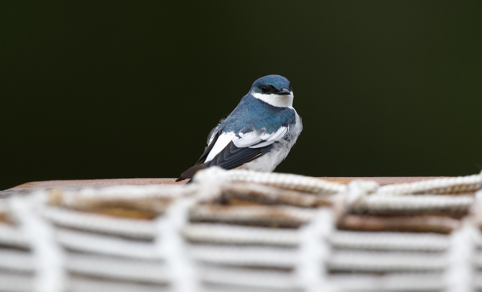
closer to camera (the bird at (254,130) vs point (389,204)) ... point (389,204)
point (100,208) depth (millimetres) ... 344
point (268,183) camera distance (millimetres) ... 354
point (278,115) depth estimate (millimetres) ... 678
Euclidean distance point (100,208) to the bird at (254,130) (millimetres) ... 323
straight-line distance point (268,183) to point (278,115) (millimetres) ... 327
